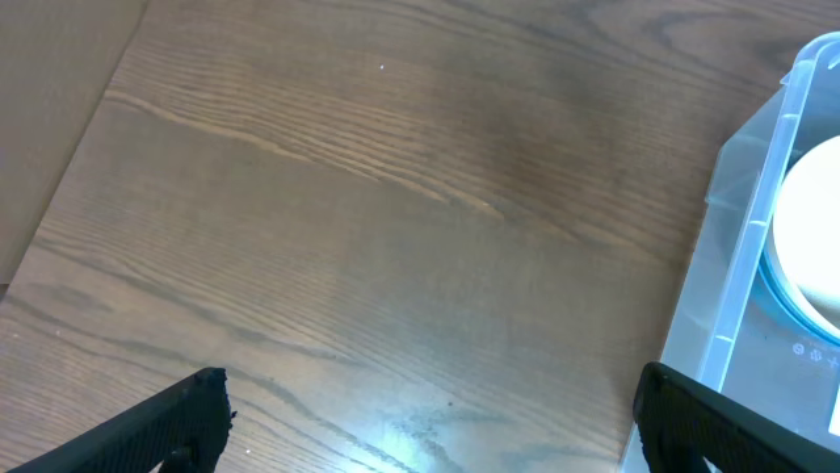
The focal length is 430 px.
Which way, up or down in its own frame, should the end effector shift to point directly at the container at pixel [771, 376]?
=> down
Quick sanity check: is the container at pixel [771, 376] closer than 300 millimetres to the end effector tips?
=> no
